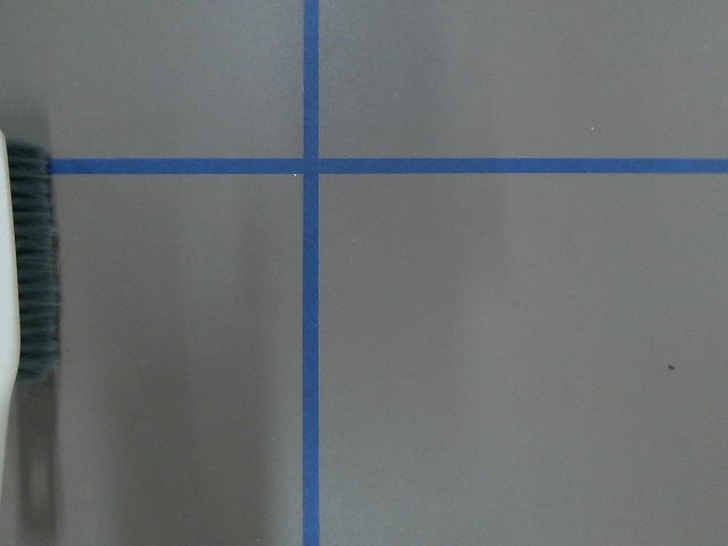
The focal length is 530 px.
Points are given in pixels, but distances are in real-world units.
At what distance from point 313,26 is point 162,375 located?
0.243m

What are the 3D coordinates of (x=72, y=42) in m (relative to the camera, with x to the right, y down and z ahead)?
(-0.188, -0.147, 0.336)

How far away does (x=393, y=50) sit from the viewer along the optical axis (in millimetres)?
344

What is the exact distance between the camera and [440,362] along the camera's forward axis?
0.331 m

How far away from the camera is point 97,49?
336 mm

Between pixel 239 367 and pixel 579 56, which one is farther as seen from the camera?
pixel 579 56

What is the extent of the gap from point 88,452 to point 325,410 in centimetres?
14.6

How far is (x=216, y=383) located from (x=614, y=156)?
11.59 inches

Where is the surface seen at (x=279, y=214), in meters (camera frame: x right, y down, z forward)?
(-0.055, -0.036, 0.334)

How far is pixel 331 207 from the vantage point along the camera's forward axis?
0.335 m

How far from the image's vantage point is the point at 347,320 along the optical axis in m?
0.331

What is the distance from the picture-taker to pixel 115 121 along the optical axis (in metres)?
0.334

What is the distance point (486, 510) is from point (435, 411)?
2.69 inches

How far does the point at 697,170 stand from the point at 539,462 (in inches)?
8.56

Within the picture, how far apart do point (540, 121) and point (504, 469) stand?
8.83 inches

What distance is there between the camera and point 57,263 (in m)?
0.326

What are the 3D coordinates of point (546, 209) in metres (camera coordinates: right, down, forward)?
(0.117, -0.040, 0.341)

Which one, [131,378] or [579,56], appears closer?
[131,378]

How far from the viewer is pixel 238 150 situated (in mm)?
335

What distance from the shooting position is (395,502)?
324mm
